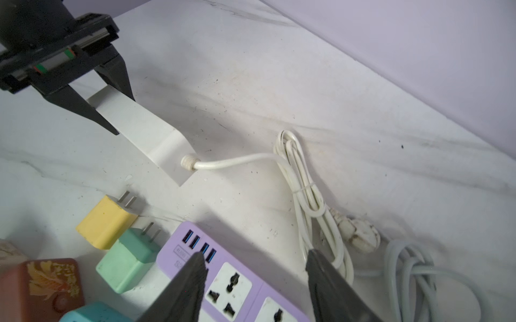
Prompt: If the photo is flipped horizontally, on which side of the purple socket block seen at (176, 252) would the brown cube adapter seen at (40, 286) appear: right or left?
Response: right

Prompt: Counting sideways only, which of the purple socket block seen at (176, 252) or the brown cube adapter sits farther from the right side of the frame?
Response: the brown cube adapter

Prompt: If you slide a sheet of paper up over the printed photo from its bottom edge, which of the yellow plug seen at (108, 220) or the brown cube adapter gets hidden first?
Response: the brown cube adapter

